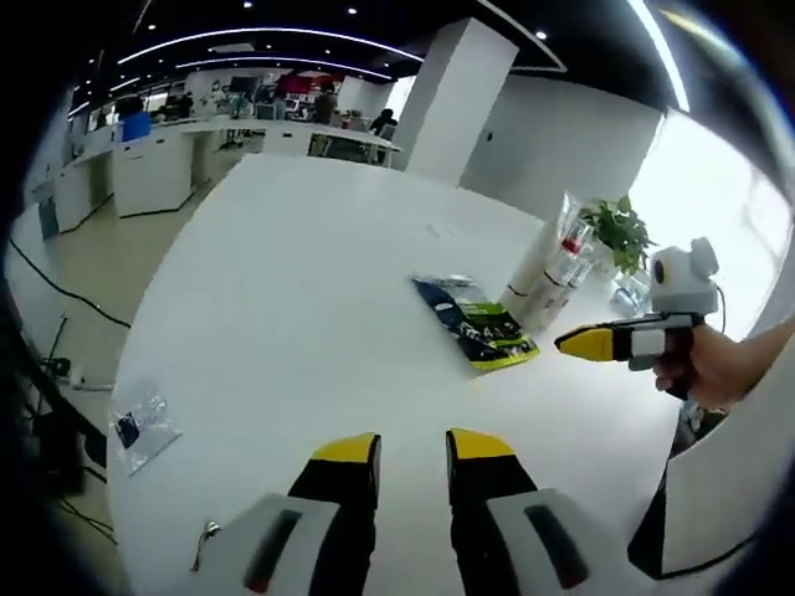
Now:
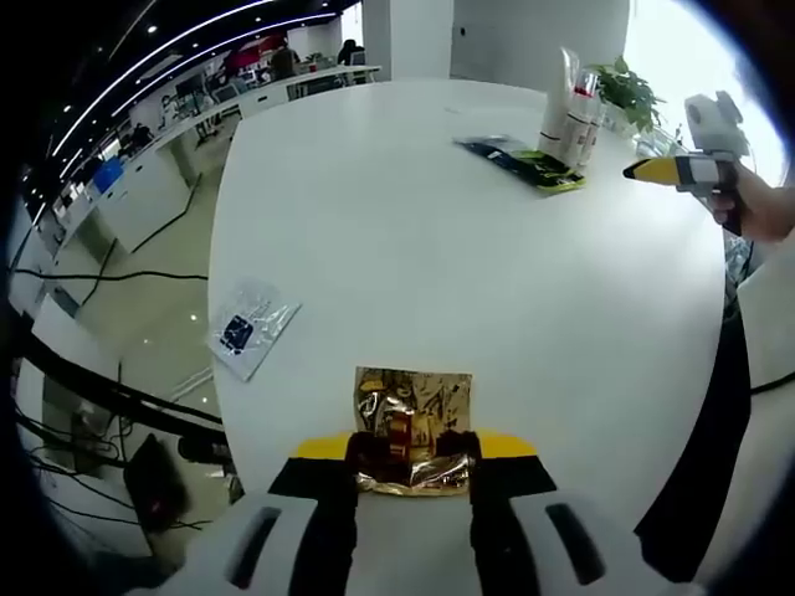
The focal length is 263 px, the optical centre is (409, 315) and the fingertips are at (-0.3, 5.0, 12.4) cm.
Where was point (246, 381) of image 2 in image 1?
[130, 476]
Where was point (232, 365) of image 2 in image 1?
[121, 456]
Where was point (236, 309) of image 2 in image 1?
[133, 405]
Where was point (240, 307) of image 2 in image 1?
[136, 405]
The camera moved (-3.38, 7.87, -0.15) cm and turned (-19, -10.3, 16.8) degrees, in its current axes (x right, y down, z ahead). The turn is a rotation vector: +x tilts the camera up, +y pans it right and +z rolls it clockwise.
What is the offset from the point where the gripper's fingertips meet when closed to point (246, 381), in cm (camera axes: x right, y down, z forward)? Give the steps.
In image 1: (130, 476)
Lens distortion: too large to triangulate
Depth by eye ≈ 13.4 cm
Right of the camera ≈ -9.9 cm
Down from the camera ≈ 4.0 cm
From the fingertips = (right, down, depth) − fingertips = (-9.9, 4.0, 13.4) − (-0.3, 5.0, 12.4) = (-9.6, -1.0, 1.0) cm
Between the fingers? no
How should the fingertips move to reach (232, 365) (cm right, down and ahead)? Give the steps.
In image 1: (121, 456)
Lens distortion: too large to triangulate
Depth by eye ≈ 13.8 cm
Right of the camera ≈ -11.3 cm
Down from the camera ≈ 3.2 cm
From the fingertips = (right, down, depth) − fingertips = (-11.3, 3.2, 13.8) − (-0.3, 5.0, 12.4) = (-11.0, -1.8, 1.4) cm
Between the fingers? no
